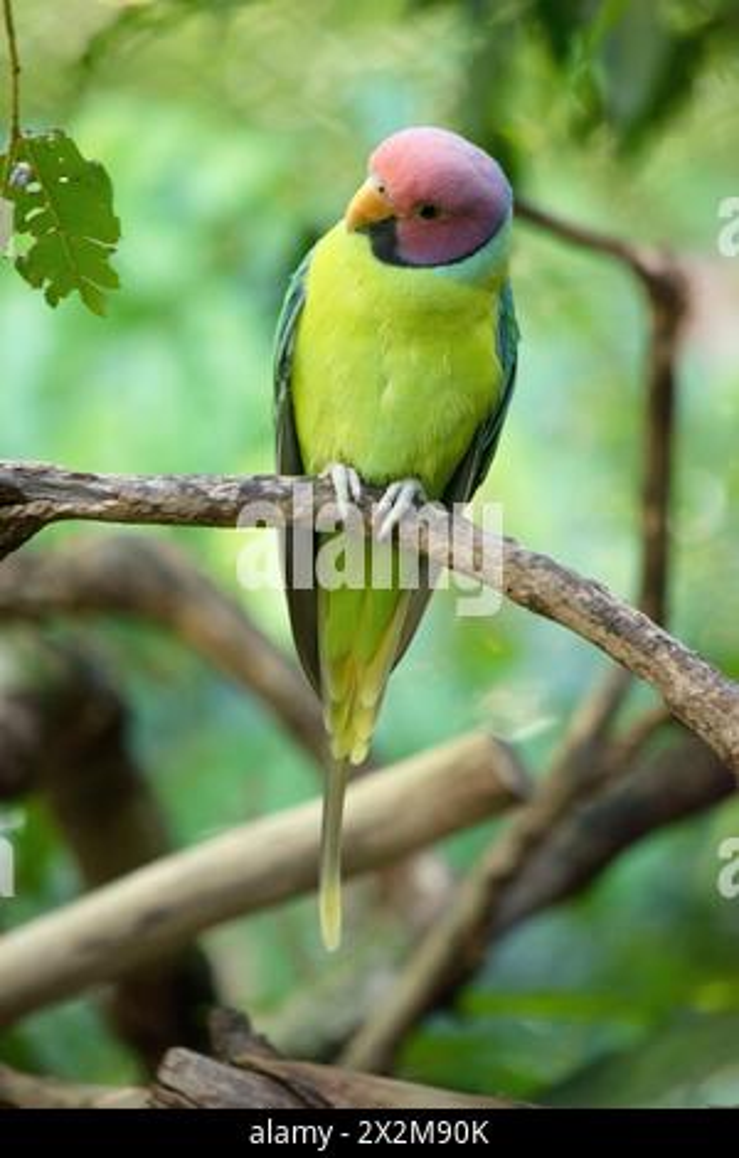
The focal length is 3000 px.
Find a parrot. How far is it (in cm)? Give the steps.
Position in the image: (392, 407)
Endpoints: (326, 947), (429, 126)
Size in the image = √((429 − 326)² + (947 − 126)²) = 827 px
Actual size ≈ 30.0 cm
Depth = focal length × actual size ÷ size in the image = 3000 × 30.0 ÷ 827 = 108.8 cm
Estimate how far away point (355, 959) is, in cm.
140.0
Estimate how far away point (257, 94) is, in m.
1.30
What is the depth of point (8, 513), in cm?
97.8
